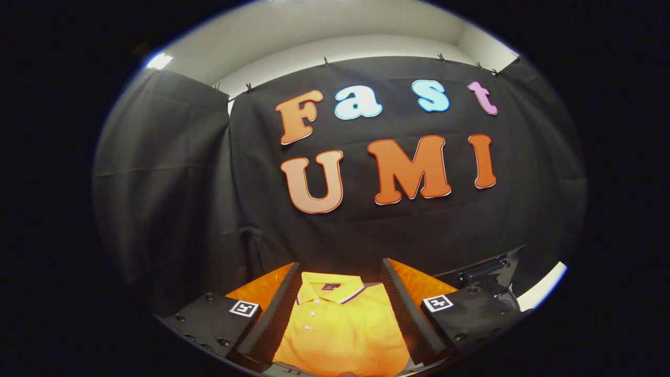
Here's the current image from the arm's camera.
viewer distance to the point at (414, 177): 741 mm
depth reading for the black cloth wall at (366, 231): 824 mm
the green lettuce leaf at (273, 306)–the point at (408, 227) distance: not found
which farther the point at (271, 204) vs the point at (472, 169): the point at (271, 204)
